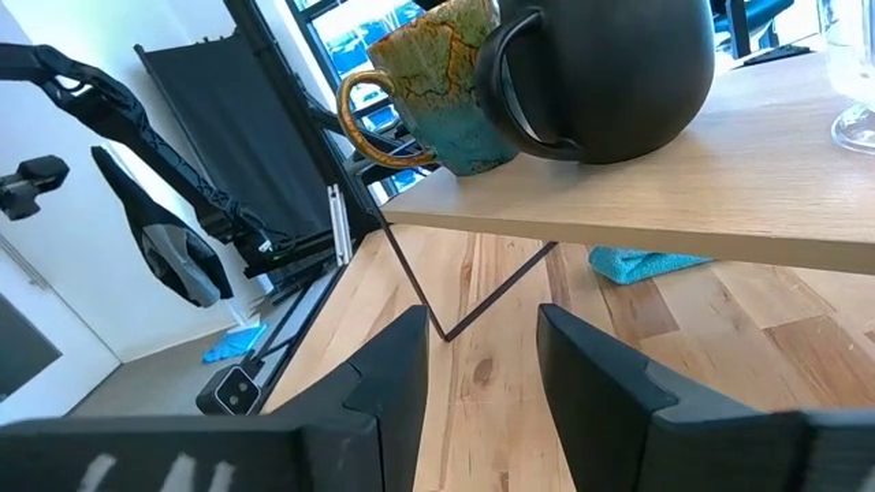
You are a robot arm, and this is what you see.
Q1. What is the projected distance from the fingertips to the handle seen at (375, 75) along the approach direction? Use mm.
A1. About 222 mm, forward only.

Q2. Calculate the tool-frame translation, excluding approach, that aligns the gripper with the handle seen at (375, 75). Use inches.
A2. The sideways and vertical offset from the gripper's axis to the handle seen at (375, 75) is 2.3 in to the left and 2.3 in up.

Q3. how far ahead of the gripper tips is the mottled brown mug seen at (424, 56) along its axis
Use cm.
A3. 20.8 cm along the approach axis.

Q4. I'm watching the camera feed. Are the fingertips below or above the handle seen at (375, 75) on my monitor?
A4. In the photo, the fingertips are below the handle seen at (375, 75).

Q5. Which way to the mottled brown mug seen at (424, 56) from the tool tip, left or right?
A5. For the mottled brown mug seen at (424, 56), it's left.

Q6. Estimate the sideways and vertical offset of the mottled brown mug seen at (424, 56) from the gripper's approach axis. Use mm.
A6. The sideways and vertical offset from the gripper's axis to the mottled brown mug seen at (424, 56) is 25 mm to the left and 70 mm up.

